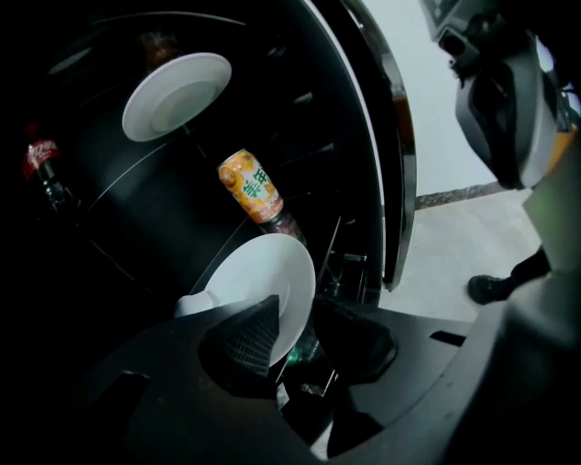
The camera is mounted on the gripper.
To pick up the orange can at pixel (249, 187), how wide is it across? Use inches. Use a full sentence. The breadth of the orange can at pixel (249, 187) is about 2.4 inches.
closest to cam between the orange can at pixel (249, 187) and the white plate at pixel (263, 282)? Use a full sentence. Of the orange can at pixel (249, 187) and the white plate at pixel (263, 282), the shallower in depth is the white plate.
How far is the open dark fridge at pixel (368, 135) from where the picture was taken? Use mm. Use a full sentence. The open dark fridge at pixel (368, 135) appears at a camera distance of 138 millimeters.
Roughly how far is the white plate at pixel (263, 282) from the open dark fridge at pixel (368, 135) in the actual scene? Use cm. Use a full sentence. The vector from the white plate at pixel (263, 282) to the open dark fridge at pixel (368, 135) has a length of 21.5 centimeters.
